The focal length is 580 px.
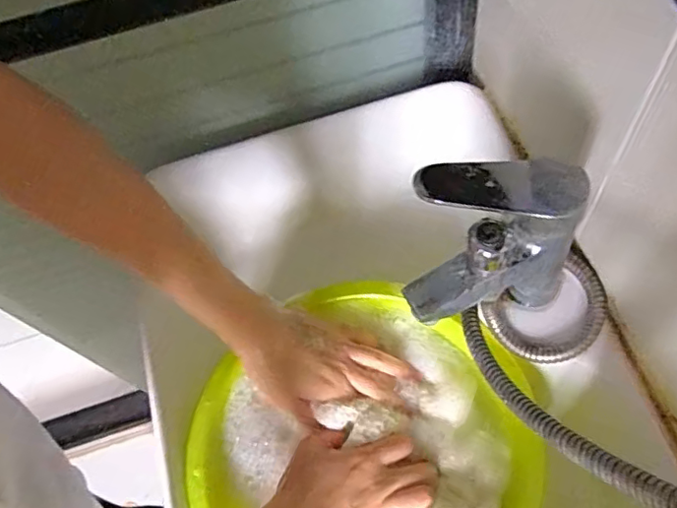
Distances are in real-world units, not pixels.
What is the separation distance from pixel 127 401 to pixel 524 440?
1.01 metres

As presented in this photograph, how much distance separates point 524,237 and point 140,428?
103.9 centimetres

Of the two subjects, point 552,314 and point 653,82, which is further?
point 552,314

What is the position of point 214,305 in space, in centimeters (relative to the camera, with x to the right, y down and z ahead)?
(-9.0, 3.8, 43.5)

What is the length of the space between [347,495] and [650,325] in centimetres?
25.4

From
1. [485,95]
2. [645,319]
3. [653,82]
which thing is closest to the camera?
[653,82]

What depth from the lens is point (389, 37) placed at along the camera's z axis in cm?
56.4

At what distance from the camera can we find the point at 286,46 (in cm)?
55.0

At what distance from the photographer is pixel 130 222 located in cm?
38.7

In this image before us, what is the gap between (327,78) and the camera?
0.58 m

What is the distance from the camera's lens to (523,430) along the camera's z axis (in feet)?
1.53

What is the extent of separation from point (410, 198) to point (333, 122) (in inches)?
4.28

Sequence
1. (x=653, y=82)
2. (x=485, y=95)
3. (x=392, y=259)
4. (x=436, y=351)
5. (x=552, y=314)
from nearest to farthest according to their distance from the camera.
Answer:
(x=653, y=82) → (x=552, y=314) → (x=436, y=351) → (x=485, y=95) → (x=392, y=259)

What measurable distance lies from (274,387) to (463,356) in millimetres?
165

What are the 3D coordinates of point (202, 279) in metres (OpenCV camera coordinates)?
(-0.096, 0.018, 0.425)

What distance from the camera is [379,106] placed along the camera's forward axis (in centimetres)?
58.0

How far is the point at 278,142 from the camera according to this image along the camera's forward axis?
0.59m

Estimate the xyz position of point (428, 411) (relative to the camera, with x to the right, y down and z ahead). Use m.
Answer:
(0.076, 0.132, 0.483)

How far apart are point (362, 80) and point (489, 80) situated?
4.96 inches

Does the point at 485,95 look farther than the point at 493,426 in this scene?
Yes

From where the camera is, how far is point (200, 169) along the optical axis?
1.943 feet

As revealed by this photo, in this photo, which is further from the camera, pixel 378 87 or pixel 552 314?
pixel 378 87

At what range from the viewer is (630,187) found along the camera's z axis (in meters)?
0.38
